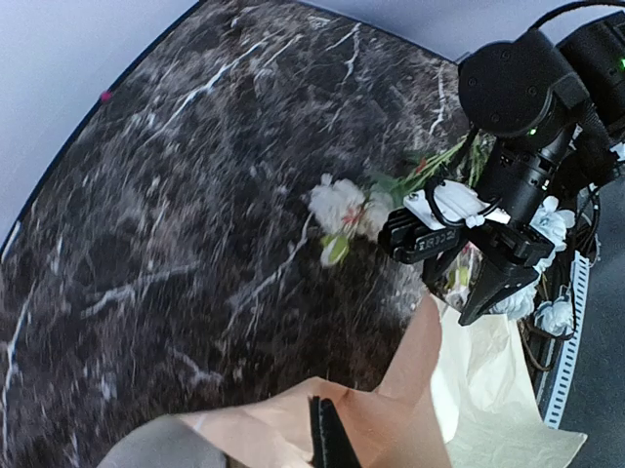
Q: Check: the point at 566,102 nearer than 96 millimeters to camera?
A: No.
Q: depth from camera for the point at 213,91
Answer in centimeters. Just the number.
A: 45.3
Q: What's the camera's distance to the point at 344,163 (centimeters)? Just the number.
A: 43.2
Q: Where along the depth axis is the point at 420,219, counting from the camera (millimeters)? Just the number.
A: 204
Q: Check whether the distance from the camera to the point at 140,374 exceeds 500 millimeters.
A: No.
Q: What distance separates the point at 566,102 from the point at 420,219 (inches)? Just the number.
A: 4.7
